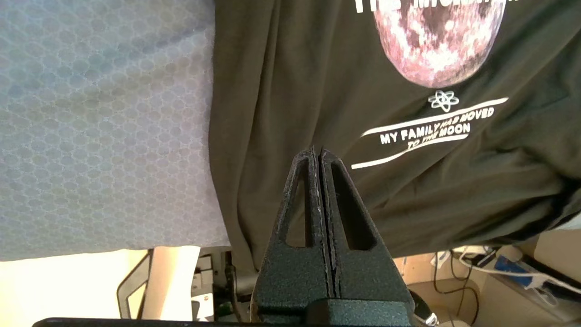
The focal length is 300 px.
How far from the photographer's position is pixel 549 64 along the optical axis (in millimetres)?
278

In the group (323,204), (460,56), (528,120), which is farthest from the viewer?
(528,120)

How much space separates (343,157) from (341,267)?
148 millimetres

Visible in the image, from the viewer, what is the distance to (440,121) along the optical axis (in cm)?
24.0

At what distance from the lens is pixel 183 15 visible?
0.162 metres

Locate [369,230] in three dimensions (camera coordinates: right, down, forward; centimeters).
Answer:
(2.4, 1.9, 9.1)

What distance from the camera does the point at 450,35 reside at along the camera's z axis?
22.2 cm

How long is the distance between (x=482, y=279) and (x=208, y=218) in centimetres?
149.4

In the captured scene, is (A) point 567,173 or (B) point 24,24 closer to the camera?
(B) point 24,24

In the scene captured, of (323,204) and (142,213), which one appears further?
(142,213)

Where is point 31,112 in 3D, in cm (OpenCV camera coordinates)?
(-13.5, -2.9, 15.2)

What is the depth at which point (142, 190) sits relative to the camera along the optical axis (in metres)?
0.196

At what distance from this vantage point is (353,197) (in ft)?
0.330

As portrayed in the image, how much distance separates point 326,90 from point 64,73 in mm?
147

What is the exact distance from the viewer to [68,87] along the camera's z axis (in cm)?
15.3

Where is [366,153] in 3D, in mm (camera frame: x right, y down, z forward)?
(57, -11, 225)

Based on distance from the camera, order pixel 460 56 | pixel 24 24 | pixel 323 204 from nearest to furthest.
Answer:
1. pixel 323 204
2. pixel 24 24
3. pixel 460 56

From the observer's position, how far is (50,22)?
14.1cm

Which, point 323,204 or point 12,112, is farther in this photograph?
point 12,112

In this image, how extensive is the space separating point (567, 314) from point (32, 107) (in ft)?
5.322

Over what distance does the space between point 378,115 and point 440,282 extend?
4.114ft

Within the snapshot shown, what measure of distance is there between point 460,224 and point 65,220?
0.354 metres

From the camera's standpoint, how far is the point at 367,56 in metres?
0.200
